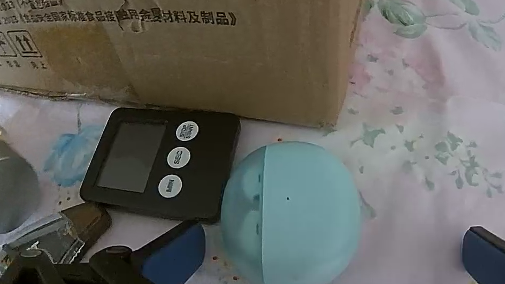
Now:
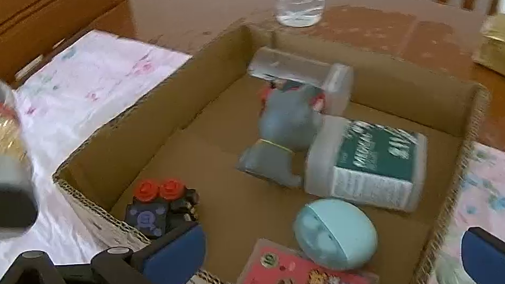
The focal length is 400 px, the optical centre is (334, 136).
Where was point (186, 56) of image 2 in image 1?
out of view
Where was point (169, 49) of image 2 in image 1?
out of view
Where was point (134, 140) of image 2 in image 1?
out of view
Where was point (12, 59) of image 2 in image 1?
out of view
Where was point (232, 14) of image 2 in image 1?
out of view
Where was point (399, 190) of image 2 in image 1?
out of view
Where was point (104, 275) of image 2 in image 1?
on the gripper
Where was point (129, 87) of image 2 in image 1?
out of view
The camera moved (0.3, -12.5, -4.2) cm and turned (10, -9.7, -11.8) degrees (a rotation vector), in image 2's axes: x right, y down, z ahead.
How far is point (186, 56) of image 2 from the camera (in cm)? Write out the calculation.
Match in image 1: out of view, so can't triangulate
Depth ≈ 45.9 cm
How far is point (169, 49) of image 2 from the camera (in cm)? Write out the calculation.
Match in image 1: out of view, so can't triangulate
Depth ≈ 48.7 cm
